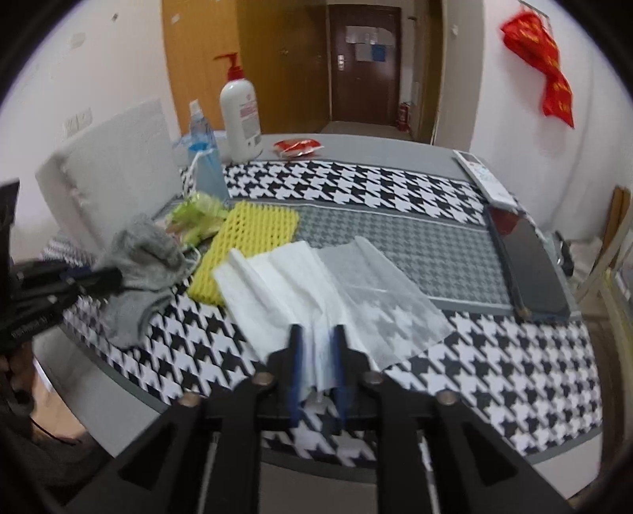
- Which one's further back, the translucent sheet at (376, 292) or the point at (517, 233)?
= point at (517, 233)
- which is deeper the point at (407, 267) or the white tissue at (285, 285)
= point at (407, 267)
- What's the range from the camera to the point at (383, 68), in centimetres? Round it. Just the number.
= 250
- The point at (217, 81) — depth, in centimetres? Round it. Just the number.
= 106
- Find the distance between the point at (517, 233) and the white tissue at (285, 285). In centimetres, please. Round it. Just the number.
= 27
- If you stretched a string from the point at (407, 267) straight to the translucent sheet at (376, 292), how long would it be, in centimetres? Round it. Just the number.
= 4
